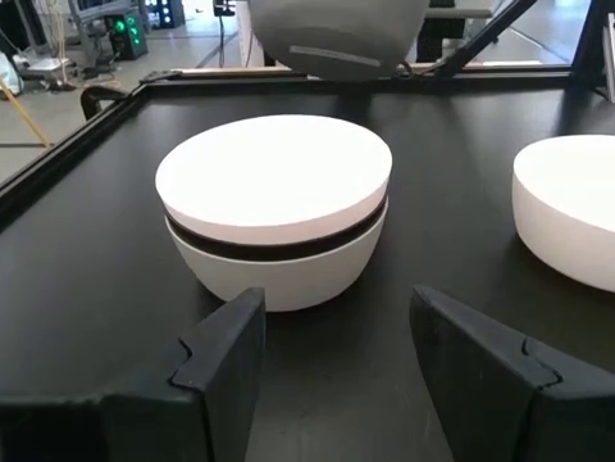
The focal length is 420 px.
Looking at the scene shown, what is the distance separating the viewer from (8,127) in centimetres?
331.9

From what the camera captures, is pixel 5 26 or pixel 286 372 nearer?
pixel 286 372

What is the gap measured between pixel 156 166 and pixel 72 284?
8.24 inches

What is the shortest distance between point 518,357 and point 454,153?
0.46 meters

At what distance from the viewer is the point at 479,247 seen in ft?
1.12

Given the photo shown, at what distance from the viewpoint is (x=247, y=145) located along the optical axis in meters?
0.30

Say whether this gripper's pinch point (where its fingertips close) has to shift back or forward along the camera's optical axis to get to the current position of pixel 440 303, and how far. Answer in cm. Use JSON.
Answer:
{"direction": "back", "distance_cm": 1.8}

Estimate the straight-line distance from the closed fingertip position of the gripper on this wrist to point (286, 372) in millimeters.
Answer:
156

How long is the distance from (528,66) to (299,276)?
2.265 feet

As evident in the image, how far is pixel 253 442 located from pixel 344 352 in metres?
0.08

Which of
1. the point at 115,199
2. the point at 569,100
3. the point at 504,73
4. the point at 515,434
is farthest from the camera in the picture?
the point at 504,73

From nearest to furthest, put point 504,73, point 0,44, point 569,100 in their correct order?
point 569,100, point 504,73, point 0,44

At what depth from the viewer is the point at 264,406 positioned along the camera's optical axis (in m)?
0.23

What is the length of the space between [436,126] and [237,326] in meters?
0.54

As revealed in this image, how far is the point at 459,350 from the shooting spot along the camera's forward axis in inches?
3.13

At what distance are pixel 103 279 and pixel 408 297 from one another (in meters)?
0.24

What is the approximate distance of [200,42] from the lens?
5.23 metres

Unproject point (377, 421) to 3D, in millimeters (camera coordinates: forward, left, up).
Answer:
(222, -38, -103)

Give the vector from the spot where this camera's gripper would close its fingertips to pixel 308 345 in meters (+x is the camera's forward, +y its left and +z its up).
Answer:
(0.156, 0.008, -0.054)

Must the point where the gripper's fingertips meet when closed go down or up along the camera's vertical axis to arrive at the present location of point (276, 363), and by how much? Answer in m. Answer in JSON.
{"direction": "down", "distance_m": 0.062}

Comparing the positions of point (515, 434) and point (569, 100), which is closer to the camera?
point (515, 434)

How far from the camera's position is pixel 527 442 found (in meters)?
0.06

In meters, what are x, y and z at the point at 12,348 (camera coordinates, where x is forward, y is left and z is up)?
(0.272, 0.198, -0.079)

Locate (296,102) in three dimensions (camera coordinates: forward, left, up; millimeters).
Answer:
(664, 18, 206)

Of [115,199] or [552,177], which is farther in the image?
[115,199]

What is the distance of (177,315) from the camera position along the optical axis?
11.50 inches

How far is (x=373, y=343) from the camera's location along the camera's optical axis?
26.6 cm
